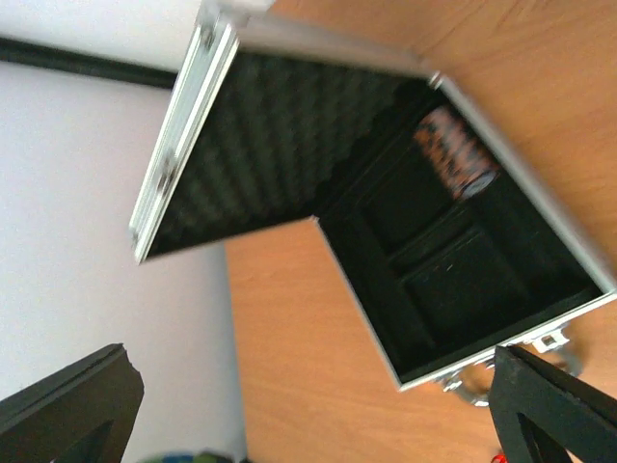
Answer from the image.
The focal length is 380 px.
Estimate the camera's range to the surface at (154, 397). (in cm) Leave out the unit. 63.1
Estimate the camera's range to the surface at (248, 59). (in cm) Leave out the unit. 20.0
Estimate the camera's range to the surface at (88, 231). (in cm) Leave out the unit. 60.3
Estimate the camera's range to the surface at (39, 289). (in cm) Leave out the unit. 55.3
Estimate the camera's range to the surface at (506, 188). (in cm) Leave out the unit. 29.0
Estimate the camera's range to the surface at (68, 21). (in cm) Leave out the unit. 53.1
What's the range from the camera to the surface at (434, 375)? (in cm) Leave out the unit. 32.9
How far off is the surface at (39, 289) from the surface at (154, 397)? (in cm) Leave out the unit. 25.1
